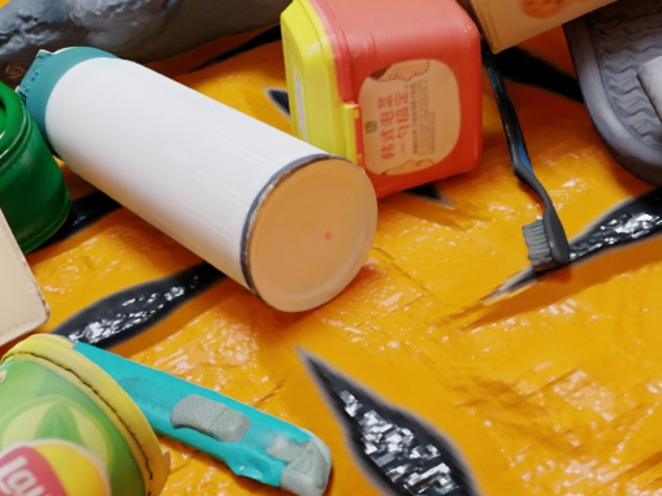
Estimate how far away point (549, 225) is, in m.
0.533
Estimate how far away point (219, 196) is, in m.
0.527
